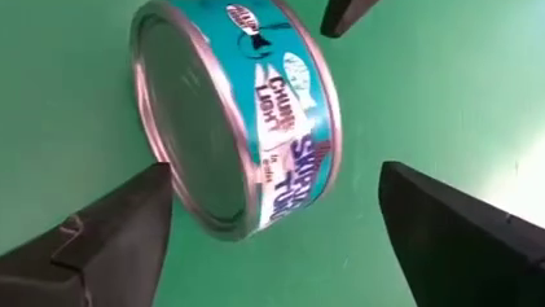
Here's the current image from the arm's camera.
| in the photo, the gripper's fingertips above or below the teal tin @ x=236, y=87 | below |
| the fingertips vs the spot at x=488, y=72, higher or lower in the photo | lower |
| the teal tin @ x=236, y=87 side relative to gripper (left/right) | left |
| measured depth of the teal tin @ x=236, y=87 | 11 cm |
